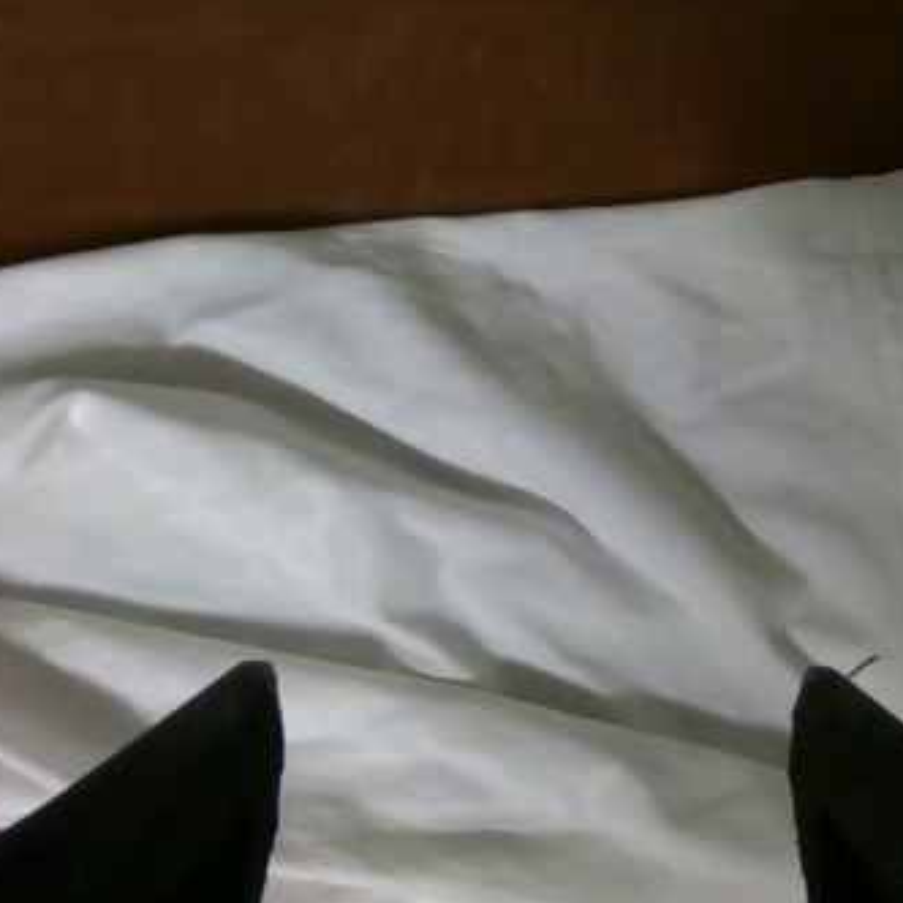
> how far forward must the claw go to be level with the white cloth at (526, 466)
16.3 cm.
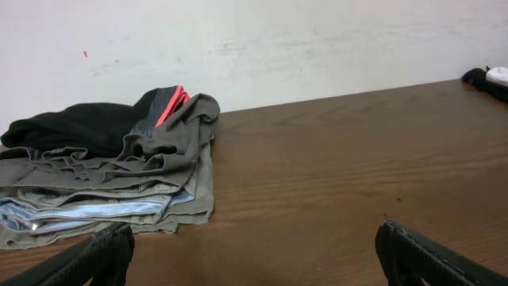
> how far forward must the claw go to be level with the cloth at (90, 126)
29.5 cm.
